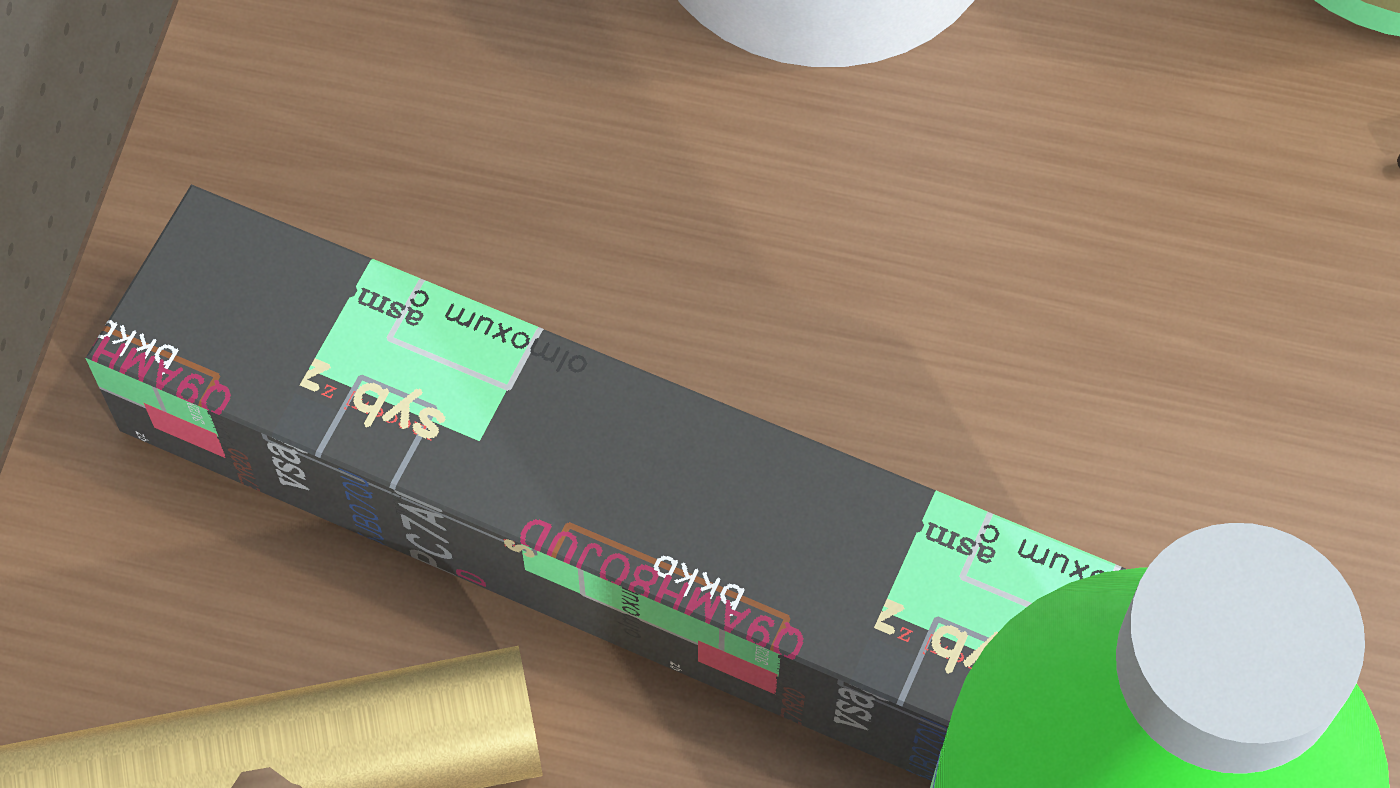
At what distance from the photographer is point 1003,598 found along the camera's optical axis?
524 mm

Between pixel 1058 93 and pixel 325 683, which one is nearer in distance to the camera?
pixel 325 683

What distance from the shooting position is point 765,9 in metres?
0.603

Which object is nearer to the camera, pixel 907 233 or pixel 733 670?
pixel 733 670

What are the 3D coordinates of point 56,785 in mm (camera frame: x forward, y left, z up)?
(519, 125, -76)

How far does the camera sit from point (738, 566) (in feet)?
1.728

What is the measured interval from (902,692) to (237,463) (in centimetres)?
15.1

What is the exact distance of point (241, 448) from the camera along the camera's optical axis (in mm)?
553

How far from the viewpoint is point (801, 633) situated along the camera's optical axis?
1.708 feet

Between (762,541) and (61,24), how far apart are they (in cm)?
42.9

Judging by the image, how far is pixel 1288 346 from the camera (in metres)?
0.590

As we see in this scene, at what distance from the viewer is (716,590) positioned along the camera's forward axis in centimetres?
52.4

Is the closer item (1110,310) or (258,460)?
(258,460)

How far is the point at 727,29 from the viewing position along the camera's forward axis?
618 millimetres

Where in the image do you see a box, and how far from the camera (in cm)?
(568, 479), 53.4 cm

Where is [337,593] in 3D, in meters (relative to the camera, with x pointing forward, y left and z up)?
(0.565, 0.077, -0.042)

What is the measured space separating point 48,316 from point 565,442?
42.5 centimetres

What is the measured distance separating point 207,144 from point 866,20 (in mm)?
153
